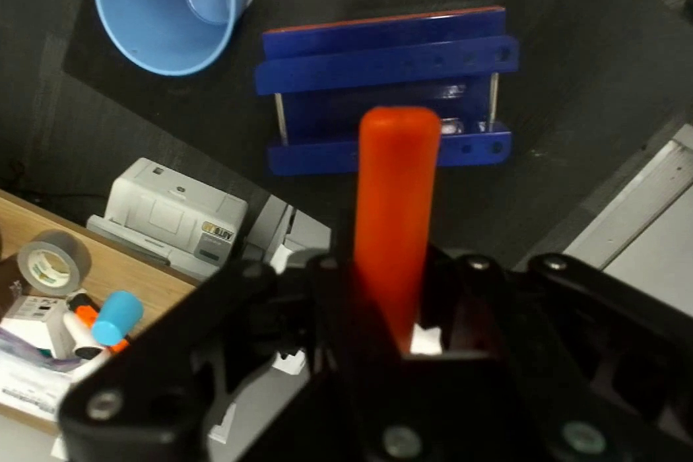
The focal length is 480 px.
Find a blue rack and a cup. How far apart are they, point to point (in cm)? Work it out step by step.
Blue rack: pixel (417, 60), depth: about 34.6 cm
Cup: pixel (167, 24), depth: about 37.5 cm
Gap in the image plane: about 19.0 cm
Depth gap = 37.5 - 34.6 = 2.9 cm
Total distance = sqrt(gap in the image plane^2 + depth gap^2) = sqrt(19.0^2 + 2.9^2) = 19.2 cm
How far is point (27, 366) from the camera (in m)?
0.951
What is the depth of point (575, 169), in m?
0.444
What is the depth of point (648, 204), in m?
1.394
